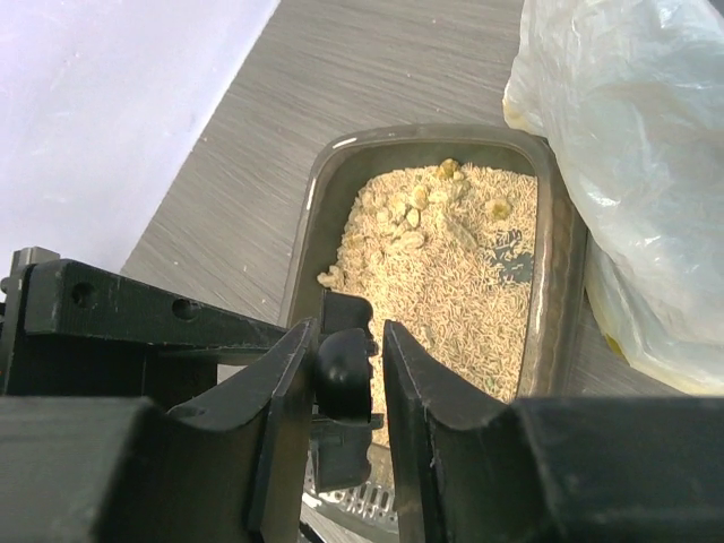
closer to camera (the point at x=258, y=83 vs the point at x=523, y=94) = the point at x=523, y=94
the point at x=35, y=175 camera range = 59.5 cm
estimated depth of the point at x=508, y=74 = 46.6 cm
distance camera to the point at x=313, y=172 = 41.4 cm
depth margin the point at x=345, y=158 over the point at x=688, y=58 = 29.2 cm
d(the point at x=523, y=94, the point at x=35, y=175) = 61.7 cm
